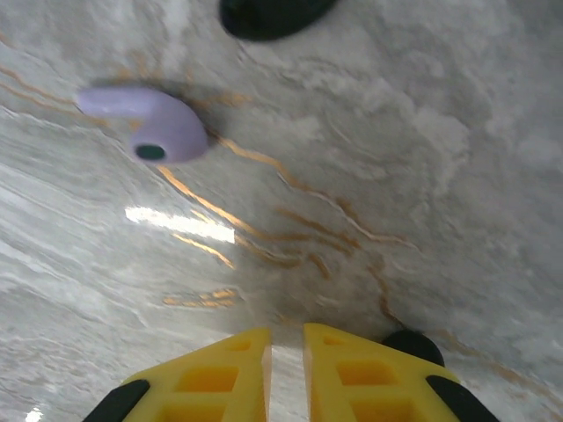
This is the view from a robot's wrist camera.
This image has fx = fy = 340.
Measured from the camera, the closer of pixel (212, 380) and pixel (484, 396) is pixel (212, 380).
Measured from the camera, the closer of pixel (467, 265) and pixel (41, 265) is pixel (467, 265).
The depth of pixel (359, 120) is 2.8 in.
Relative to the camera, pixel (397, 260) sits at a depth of 3.2 in.
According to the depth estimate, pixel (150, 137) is 2.6 in from the camera.
